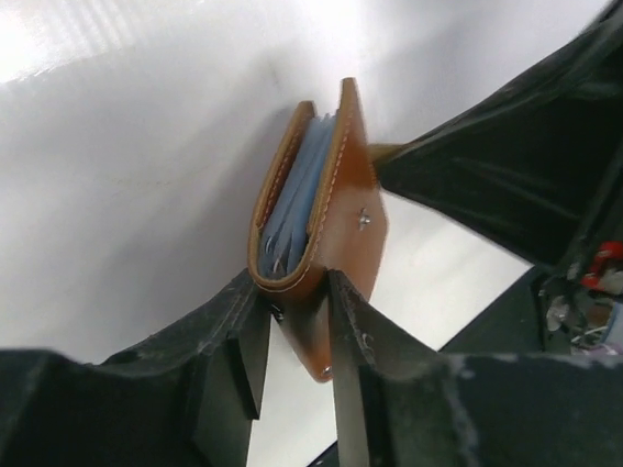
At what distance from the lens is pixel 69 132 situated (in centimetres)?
14.0

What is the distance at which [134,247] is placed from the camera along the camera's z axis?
0.524ft

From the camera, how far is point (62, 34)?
13.3 cm

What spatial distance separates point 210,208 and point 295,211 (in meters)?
0.06

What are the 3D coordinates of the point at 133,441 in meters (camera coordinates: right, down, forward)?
(-0.020, 0.024, 0.049)

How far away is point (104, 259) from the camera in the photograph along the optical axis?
0.15 meters

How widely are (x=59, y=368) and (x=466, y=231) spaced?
0.26 m

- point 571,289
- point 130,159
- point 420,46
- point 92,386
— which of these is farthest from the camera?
point 571,289

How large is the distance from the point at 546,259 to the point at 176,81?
146 millimetres

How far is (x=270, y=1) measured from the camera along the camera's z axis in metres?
0.17

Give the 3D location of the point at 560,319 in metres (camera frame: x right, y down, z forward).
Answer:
(0.200, 0.068, 0.345)

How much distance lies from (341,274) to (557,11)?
10.19 inches

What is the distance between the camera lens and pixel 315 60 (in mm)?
184

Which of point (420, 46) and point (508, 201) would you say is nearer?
point (508, 201)

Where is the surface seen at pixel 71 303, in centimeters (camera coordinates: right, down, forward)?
(-8.5, 2.5, 15.2)

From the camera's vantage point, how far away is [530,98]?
13.1cm

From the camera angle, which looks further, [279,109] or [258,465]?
[258,465]

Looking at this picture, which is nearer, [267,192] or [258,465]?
[267,192]

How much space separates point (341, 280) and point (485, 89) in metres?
0.18

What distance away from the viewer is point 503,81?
0.845 feet

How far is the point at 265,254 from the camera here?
12.4 centimetres

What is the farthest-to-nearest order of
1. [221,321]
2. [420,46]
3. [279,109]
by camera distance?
[420,46]
[279,109]
[221,321]

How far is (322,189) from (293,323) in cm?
4.1
